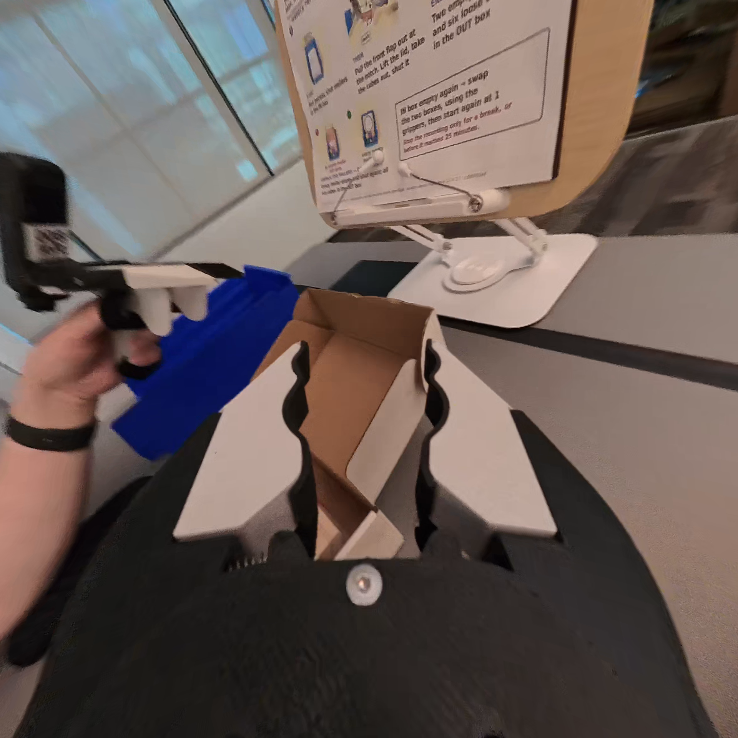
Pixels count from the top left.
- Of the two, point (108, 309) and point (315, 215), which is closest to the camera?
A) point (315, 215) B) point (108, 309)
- B)
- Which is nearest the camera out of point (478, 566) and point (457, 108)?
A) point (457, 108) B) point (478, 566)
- B)
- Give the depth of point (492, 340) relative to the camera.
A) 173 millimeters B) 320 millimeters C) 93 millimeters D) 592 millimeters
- B)
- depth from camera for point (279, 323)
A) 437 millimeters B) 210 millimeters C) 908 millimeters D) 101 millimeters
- A)
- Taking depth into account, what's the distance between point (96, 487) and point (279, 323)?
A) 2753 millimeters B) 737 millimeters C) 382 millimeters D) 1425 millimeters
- C)
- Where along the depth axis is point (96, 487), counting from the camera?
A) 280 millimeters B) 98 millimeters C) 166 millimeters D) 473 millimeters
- D)
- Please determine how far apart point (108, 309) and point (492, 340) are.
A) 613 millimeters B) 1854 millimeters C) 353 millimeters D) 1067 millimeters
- C)
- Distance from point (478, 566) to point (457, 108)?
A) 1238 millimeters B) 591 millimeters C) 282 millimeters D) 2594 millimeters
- C)
